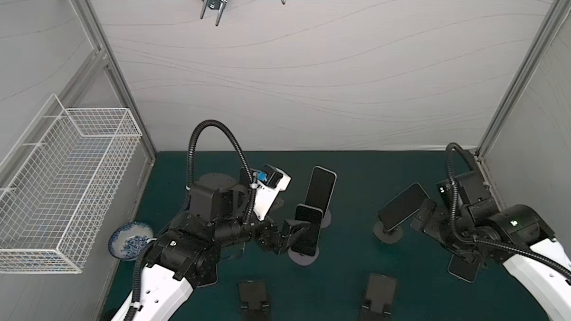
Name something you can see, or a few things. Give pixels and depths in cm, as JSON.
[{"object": "back right round stand", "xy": [392, 236], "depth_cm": 103.1}, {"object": "back centre phone", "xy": [322, 182], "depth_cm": 97.2}]
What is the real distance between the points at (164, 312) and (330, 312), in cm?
51.4
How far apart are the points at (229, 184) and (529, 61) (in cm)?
95.0
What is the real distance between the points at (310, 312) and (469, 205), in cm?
50.8
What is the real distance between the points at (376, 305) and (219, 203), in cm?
49.3
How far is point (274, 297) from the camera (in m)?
0.910
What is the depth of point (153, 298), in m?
0.455
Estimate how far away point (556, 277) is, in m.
0.447
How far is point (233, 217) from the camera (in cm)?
57.9
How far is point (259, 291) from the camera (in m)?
0.814
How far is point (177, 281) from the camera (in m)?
0.469
